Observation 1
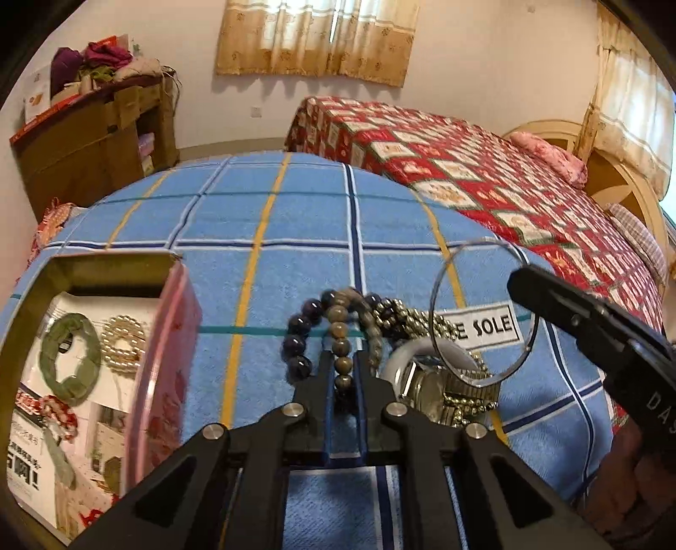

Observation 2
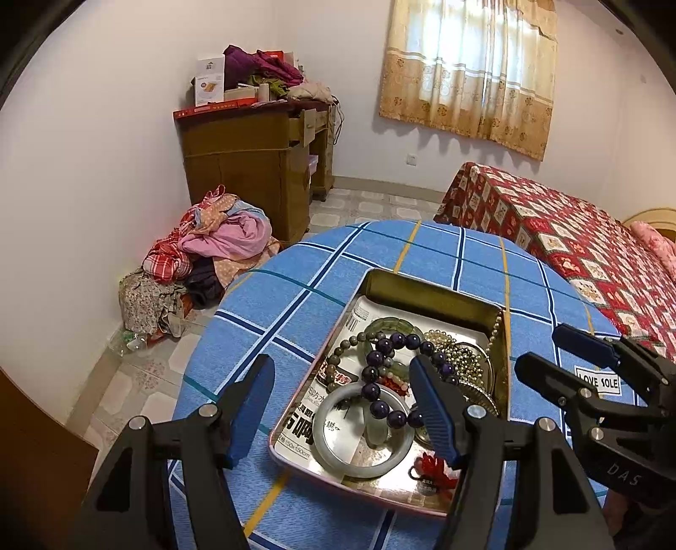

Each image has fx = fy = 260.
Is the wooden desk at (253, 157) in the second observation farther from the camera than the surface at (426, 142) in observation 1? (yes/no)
yes

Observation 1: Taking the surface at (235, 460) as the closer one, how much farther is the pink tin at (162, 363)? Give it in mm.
around 34 mm

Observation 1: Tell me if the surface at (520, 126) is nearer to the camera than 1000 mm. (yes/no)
no

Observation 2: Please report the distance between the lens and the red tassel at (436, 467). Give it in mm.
around 151 mm

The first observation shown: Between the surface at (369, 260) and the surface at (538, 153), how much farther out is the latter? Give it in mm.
around 995 mm

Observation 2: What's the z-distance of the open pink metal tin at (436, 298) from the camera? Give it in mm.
around 255 mm

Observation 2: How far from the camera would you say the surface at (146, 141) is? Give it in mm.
around 733 mm

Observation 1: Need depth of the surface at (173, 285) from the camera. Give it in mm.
around 114 mm

